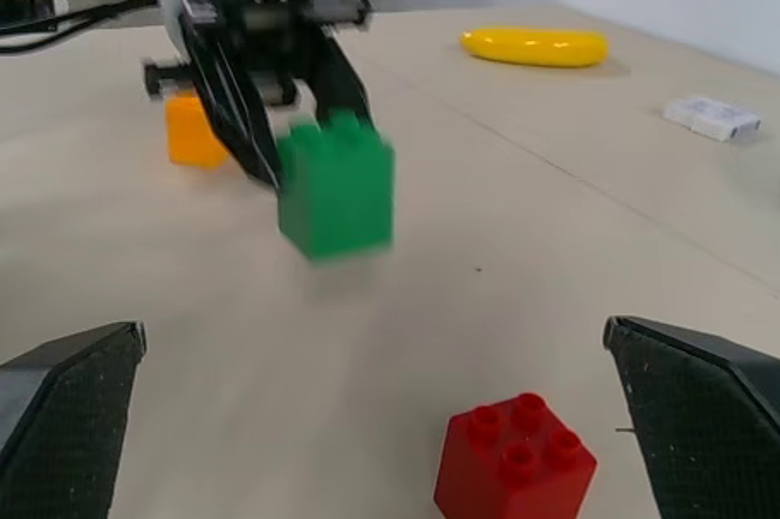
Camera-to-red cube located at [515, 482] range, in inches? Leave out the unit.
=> 7.1
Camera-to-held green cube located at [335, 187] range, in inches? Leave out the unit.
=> 9.4
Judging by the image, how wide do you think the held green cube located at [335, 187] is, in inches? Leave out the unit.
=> 1.7
